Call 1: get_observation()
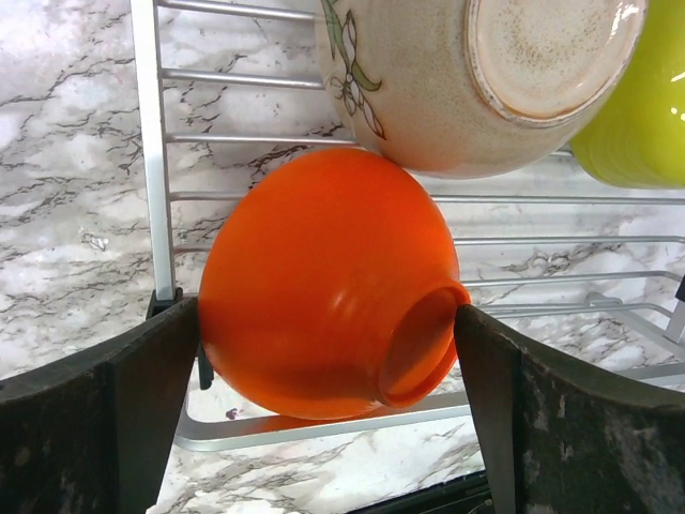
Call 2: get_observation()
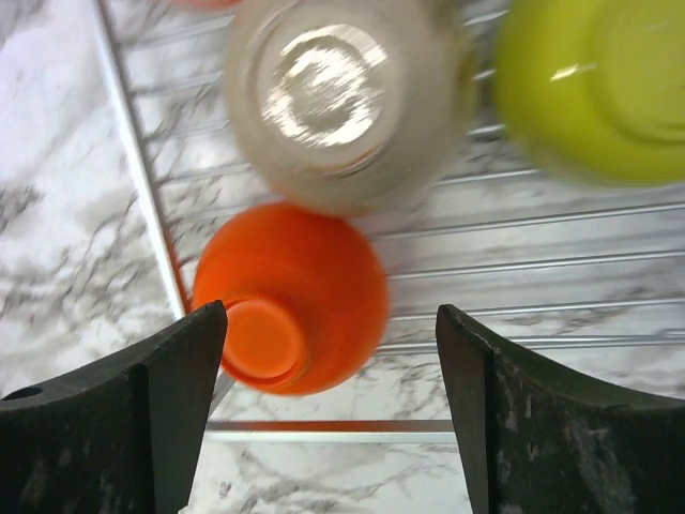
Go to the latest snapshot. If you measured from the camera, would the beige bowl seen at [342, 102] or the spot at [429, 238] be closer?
The closer one is the beige bowl seen at [342, 102].
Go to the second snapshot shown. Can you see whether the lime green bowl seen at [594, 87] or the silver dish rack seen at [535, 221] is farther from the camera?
Probably the silver dish rack.
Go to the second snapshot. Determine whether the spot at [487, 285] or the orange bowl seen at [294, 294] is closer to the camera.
the orange bowl seen at [294, 294]
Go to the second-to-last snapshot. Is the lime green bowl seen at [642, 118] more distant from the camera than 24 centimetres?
No.
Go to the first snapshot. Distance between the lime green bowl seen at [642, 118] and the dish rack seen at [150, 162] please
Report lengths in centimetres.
Roughly 19.4 centimetres.
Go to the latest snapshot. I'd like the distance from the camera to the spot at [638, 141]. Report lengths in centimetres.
That's 14.2 centimetres.
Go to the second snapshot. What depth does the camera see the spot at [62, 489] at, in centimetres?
6.7 centimetres or so.
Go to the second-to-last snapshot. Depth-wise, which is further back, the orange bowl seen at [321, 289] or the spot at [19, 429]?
The orange bowl seen at [321, 289], I'd say.
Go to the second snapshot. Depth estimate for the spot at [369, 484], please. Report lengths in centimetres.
About 34.1 centimetres.
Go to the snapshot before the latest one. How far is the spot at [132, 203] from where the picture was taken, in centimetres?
Estimated at 21.0 centimetres.
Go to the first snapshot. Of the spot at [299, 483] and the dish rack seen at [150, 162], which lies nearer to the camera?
Closer: the dish rack seen at [150, 162]
